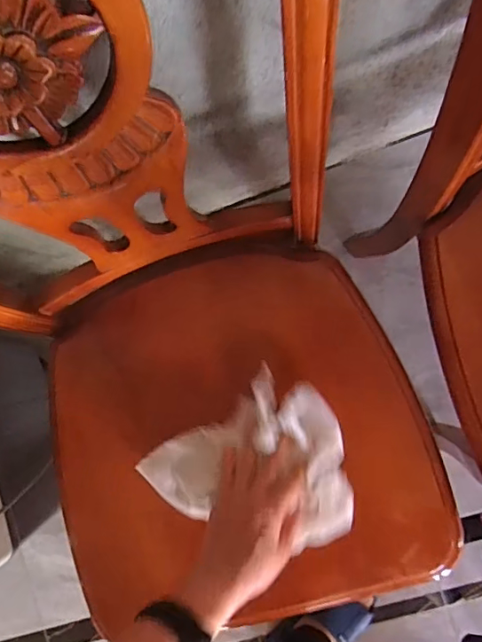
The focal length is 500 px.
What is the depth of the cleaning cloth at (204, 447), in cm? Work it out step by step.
Edge pixels: (178, 512), (323, 398)
Real span ≈ 20.3 cm
Span in pixels = √((323 - 178)² + (512 - 398)²) = 184 px
Distance = focal length · real span / span in pixels = 500 · 20.3 / 184 = 55.2 cm
